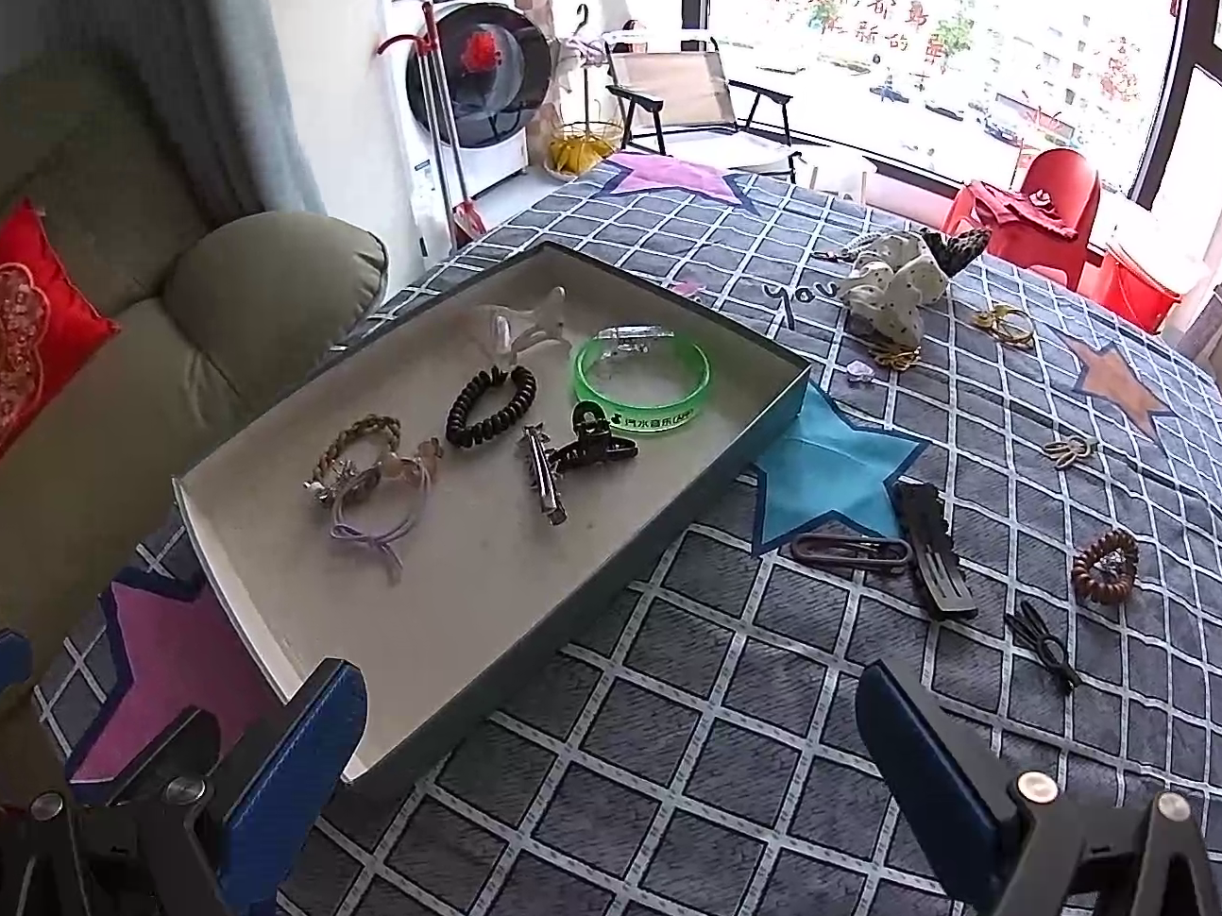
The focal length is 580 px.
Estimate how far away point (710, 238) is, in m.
0.453
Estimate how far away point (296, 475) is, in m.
0.291
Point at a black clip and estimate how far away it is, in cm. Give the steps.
Position in the image: (595, 445)
Edges: (582, 401), (595, 463)
Span in pixels = sqrt((595 - 582)**2 + (463 - 401)**2) = 63 px
Physical span ~ 3.1 cm
Depth = focal length * physical span / span in pixels = 580 * 3.1 / 63 = 28.5 cm
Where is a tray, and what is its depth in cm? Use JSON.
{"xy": [495, 585], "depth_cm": 25.0}
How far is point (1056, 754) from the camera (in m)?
0.187
